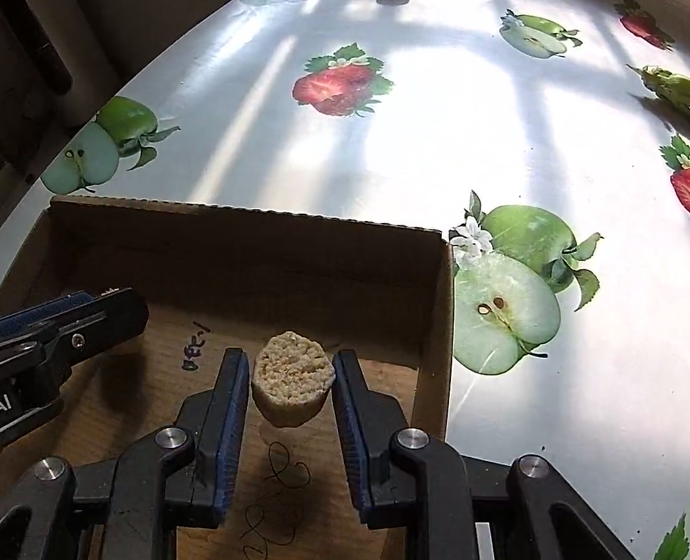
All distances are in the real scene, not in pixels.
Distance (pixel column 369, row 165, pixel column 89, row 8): 1886 mm
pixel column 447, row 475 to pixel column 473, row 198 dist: 155 mm
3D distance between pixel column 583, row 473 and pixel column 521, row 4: 396 mm
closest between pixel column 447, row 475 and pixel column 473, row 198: pixel column 447, row 475
